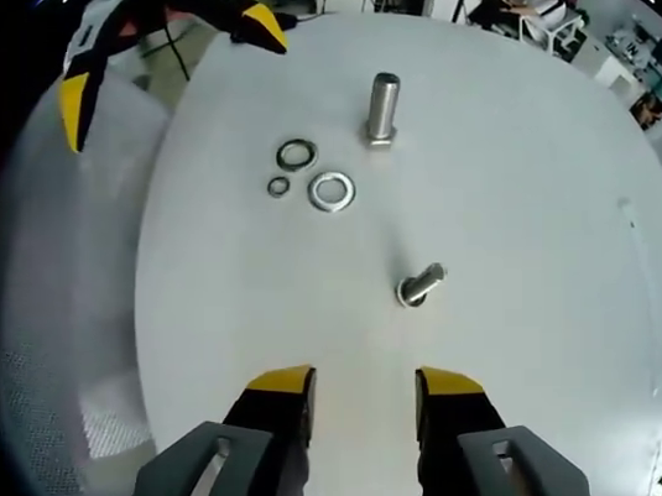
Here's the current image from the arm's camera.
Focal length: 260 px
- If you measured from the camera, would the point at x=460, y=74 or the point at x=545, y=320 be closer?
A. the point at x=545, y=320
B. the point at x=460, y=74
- A. the point at x=545, y=320
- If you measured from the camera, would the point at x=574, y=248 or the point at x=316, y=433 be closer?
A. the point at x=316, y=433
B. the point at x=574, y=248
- A. the point at x=316, y=433
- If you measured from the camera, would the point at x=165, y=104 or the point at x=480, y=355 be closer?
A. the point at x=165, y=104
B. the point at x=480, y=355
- B. the point at x=480, y=355
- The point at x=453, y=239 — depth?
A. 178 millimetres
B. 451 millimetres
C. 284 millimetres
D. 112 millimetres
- A. 178 millimetres
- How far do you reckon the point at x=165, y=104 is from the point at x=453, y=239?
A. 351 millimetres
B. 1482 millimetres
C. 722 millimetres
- A. 351 millimetres
